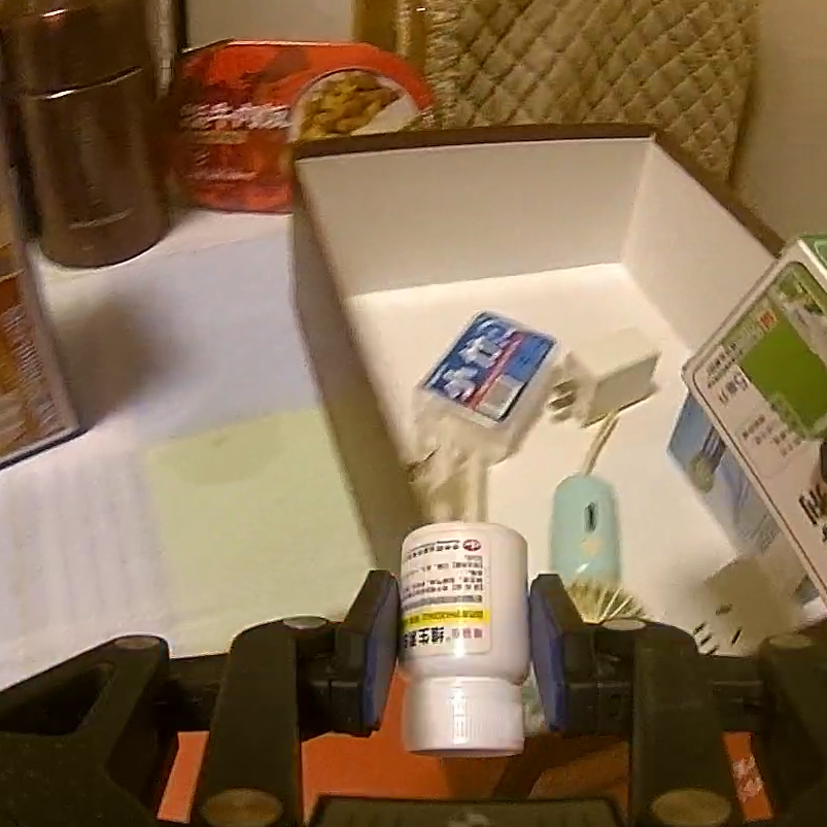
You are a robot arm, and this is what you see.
> With only the camera's flash as light, would the small white bottle @ [463, 578] receive less flash light than the brown canister?
no
> Seen from the camera, which direction should I sweep my arm to get from the small white bottle @ [463, 578] over to the brown canister: right or left?
left
> Should I advise someone starting from the brown canister to search to the right in the image for the white charger?
yes
> By the rule that equal-sized things look smaller with distance, which of two equal-sized objects at these positions would seem largest, the brown canister or the small white bottle @ [463, 578]?
the small white bottle
